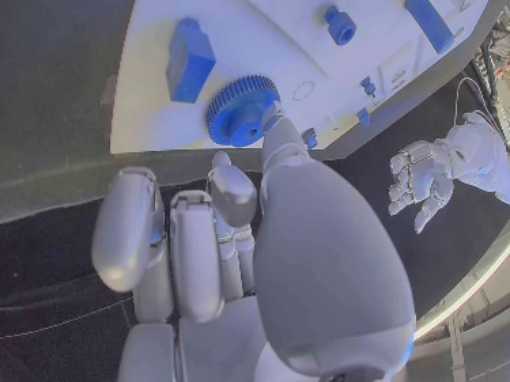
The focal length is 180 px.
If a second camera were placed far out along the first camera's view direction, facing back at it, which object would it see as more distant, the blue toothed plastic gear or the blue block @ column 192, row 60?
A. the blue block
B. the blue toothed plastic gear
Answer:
A
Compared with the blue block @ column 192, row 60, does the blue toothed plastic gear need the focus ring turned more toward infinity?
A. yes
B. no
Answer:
A
